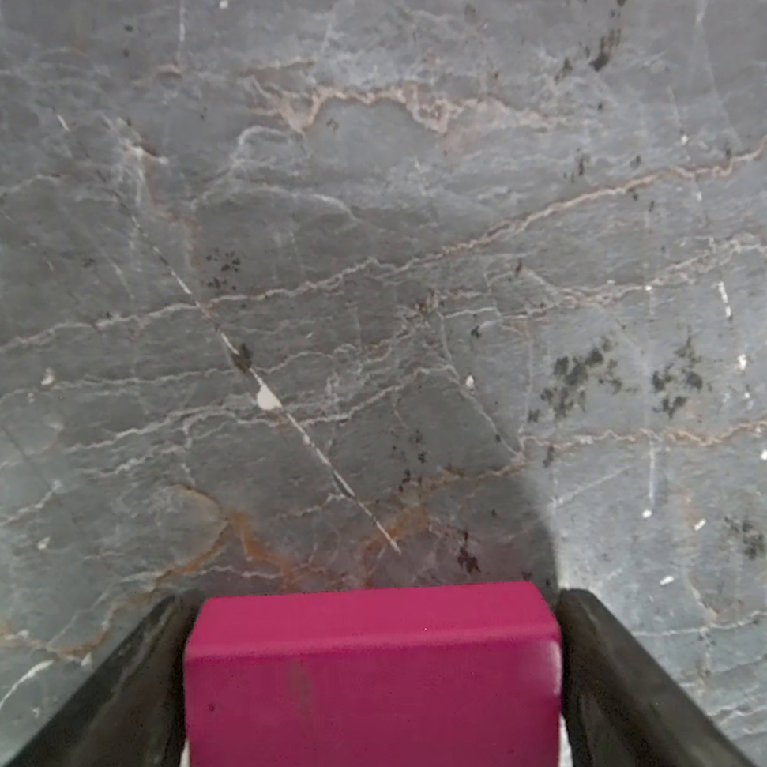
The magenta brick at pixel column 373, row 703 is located 1.3 cm from the end effector's fingertips.
